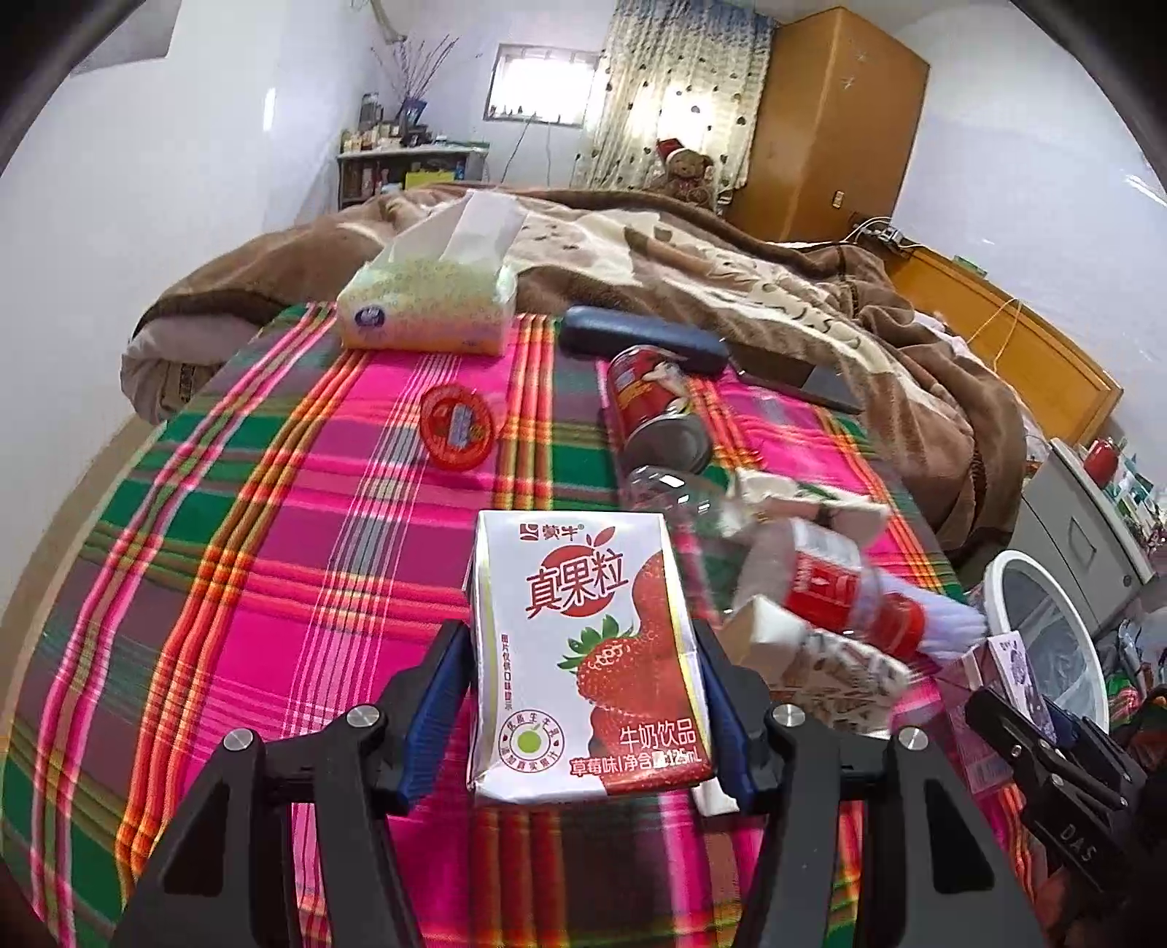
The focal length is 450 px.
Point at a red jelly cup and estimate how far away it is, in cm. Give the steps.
Pixel: (456, 427)
Edges: (444, 384), (469, 470)
Apparent size = √((469 − 444)² + (470 − 384)²) = 90 px
Physical size ≈ 4.6 cm
Depth = focal length × physical size / apparent size = 450 × 4.6 / 90 = 23.0 cm
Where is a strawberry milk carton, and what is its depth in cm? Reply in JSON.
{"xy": [584, 642], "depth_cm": 9.4}
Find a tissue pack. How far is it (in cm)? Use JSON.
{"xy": [431, 307], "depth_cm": 29.2}
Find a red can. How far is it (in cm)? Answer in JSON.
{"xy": [650, 409], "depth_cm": 22.5}
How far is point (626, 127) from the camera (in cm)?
174.9
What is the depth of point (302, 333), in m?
0.32
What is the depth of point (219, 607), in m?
0.14
